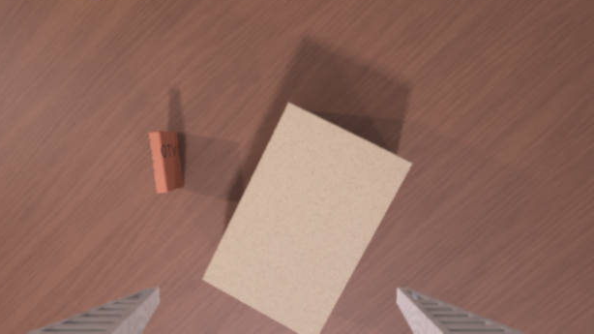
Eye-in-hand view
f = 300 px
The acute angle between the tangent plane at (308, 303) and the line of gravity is 90 deg.
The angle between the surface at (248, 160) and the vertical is 90 deg.
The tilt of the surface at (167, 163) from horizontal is 88 deg.
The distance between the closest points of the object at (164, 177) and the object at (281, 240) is 0.06 m.
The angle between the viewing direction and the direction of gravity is 6 deg.
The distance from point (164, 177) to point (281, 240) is 0.11 m.
